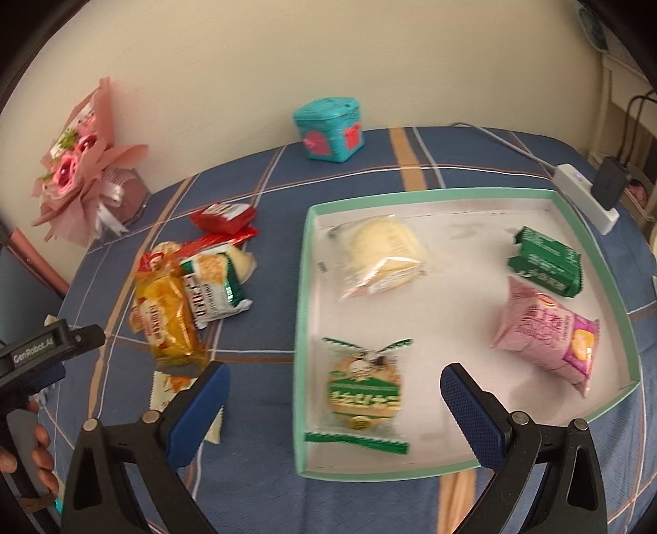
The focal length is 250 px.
[request] Of pixel (354, 111) and pixel (145, 290), which lies nearer to the camera?
[reply] pixel (145, 290)
[request] Could you estimate how far pixel (509, 297) is from the camera?
[reply] 16.1 centimetres
[request] Please tell me the depth of pixel (387, 275) as seen from the camera.
[reply] 17.5 centimetres
[request] How far off is pixel (354, 111) from pixel (466, 400)?
[reply] 35.8 centimetres
[request] Tell me if pixel (412, 470) is beyond 20 centimetres from the camera. True or false?
[reply] false
[request] If I'm looking through this camera, how far away is pixel (227, 157)?
[reply] 43.4 centimetres
[request] camera to pixel (466, 400) distance pls
[reply] 8.0 centimetres
